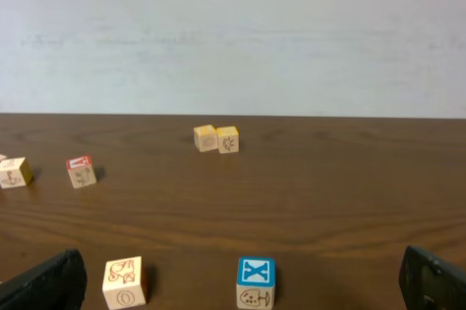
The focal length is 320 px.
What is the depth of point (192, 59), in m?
0.56
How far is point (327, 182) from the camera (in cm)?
42.1
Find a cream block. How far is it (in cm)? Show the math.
Position in the image: (124, 284)
Opposite edges: (120, 259), (125, 308)
Size in pixels = √((125 - 120)² + (308 - 259)²) = 49 px
Actual size ≈ 4.0 cm
Depth = focal length · actual size / size in pixels = 320 · 4.0 / 49 = 26.1 cm
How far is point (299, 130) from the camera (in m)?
0.56
